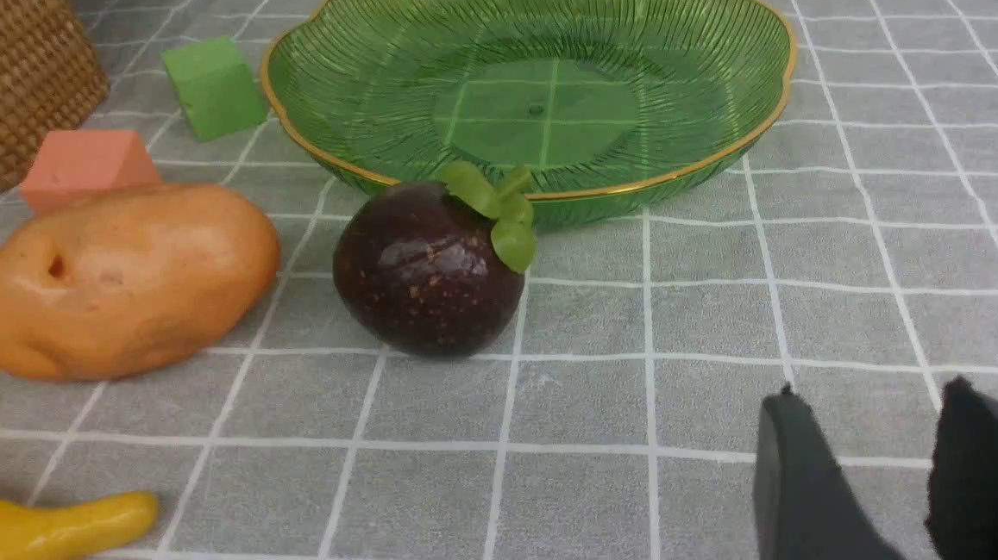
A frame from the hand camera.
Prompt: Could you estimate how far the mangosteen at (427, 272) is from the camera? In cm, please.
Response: 24.9 centimeters

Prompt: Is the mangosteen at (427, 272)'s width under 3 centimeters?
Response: no

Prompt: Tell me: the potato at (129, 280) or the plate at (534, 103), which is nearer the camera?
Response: the potato

